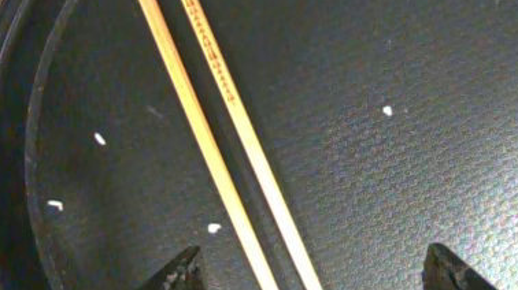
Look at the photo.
How far left or right, up or down, and forward or back must the fingertips move to reach the wooden chopstick @ <161, 33>?
Answer:
Left 8.0 cm, then up 0.9 cm, then forward 14.8 cm
